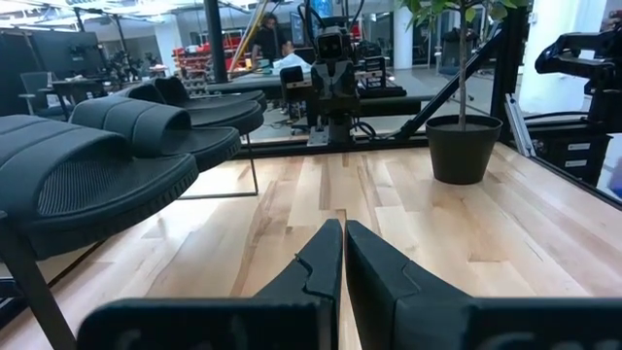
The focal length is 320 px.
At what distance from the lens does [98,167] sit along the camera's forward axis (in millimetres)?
188

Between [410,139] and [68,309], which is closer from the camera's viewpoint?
[68,309]

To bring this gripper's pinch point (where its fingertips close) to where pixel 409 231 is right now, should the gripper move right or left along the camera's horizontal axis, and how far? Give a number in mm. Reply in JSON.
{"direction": "right", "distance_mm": 125}

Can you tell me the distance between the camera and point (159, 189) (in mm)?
181

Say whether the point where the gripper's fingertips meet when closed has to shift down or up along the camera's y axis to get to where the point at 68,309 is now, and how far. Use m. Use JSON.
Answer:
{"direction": "down", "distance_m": 0.131}

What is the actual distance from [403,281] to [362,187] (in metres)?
0.529

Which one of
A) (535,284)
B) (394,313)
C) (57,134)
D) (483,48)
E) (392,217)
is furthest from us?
(483,48)

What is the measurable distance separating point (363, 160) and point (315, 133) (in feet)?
0.669

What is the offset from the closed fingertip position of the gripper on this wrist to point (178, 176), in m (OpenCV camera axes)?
(-0.092, -0.020, 0.081)

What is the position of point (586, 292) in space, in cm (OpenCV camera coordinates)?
(28.0, 11.7, 32.0)

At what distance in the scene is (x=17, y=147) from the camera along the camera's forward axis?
17.1 centimetres

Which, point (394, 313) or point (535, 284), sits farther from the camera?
point (535, 284)

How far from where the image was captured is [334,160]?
729mm

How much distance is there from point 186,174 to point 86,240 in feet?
0.206

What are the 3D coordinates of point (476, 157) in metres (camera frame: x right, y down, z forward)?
(0.281, -0.036, 0.541)

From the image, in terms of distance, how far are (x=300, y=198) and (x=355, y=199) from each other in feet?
0.317

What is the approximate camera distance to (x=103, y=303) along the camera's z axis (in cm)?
35.9

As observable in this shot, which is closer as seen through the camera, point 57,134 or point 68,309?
point 57,134

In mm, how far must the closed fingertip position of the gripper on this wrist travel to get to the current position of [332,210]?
411

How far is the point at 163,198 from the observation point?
18.3cm

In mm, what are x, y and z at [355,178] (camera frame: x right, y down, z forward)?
(82, 1, 628)

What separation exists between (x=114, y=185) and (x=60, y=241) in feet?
0.124

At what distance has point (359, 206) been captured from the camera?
523 mm

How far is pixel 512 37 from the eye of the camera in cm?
62.5

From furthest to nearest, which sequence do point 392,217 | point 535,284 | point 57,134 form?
point 392,217 → point 535,284 → point 57,134

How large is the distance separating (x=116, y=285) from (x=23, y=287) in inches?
10.41

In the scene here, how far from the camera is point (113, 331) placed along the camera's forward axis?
0.119 ft
